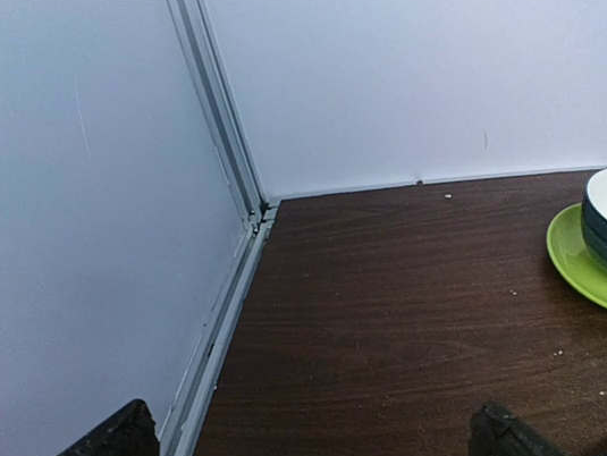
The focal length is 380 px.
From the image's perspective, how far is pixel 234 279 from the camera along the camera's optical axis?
1.343 feet

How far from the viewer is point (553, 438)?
0.171m

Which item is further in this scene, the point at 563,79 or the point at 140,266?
the point at 563,79

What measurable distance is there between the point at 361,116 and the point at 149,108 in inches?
9.68

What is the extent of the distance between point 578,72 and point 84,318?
55.5 cm

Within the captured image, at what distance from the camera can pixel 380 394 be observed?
235 millimetres

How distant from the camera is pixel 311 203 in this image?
0.461 metres

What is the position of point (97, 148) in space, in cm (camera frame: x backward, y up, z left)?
(-25.2, 5.9, 15.3)

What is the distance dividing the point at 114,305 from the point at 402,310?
22.0cm

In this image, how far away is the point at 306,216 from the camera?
1.441ft

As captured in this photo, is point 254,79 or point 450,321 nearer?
point 450,321

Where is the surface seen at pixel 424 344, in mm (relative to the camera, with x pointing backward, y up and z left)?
(-260, -85, -88)

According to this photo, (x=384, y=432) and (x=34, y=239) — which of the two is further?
(x=384, y=432)

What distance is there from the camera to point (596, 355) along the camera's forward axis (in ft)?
0.668

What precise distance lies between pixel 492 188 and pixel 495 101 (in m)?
0.107

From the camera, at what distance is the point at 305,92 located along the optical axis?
17.26 inches

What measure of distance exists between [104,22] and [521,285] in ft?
1.346

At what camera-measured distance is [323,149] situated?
475 millimetres

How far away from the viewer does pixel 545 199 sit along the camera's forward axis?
36.0 centimetres

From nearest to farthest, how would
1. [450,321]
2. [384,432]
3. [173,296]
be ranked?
[384,432] < [450,321] < [173,296]

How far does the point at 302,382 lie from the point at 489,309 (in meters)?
0.153

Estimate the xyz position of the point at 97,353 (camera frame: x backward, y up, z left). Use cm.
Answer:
(-22.4, -8.5, 14.0)

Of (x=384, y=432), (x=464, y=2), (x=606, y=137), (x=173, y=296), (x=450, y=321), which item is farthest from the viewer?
(x=606, y=137)
